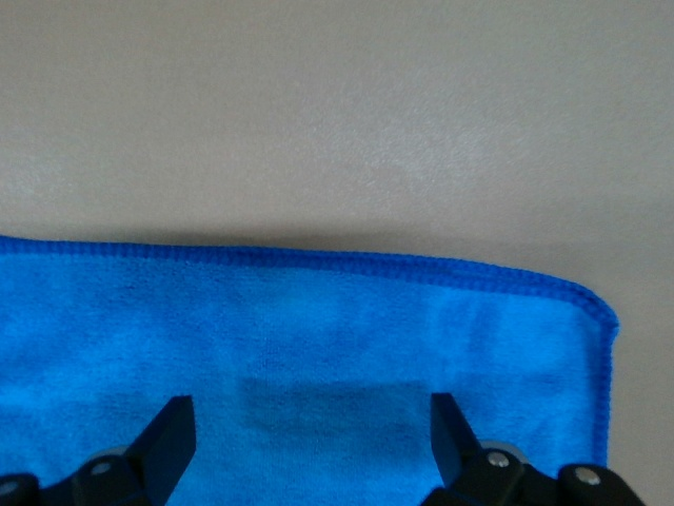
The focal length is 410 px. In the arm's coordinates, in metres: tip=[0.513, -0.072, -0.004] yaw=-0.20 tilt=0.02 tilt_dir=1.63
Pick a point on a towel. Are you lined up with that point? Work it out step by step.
Towel: pixel (310, 355)
Spot straight below the gripper: (312, 403)
Offset right in the picture ≈ 0.000 m
Offset up in the picture ≈ 0.021 m
Picture right, in the arm's axes = (cos(yaw), sin(yaw)) = (cos(-0.20), sin(-0.20)) = (0.980, -0.199)
Picture up, in the arm's axes = (-sin(yaw), cos(yaw)) = (0.199, 0.980)
Move = offset right * picture right + offset up * picture up = 0.000 * (0.980, -0.199) + 0.021 * (0.199, 0.980) = (0.004, 0.021) m
New position = tip + move = (0.513, -0.072) + (0.004, 0.021) = (0.517, -0.051) m
Length of the move = sqrt(0.004^2 + 0.021^2) = 0.021 m
Lined up (within 0.02 m)? 0.021 >= 0.02, so no
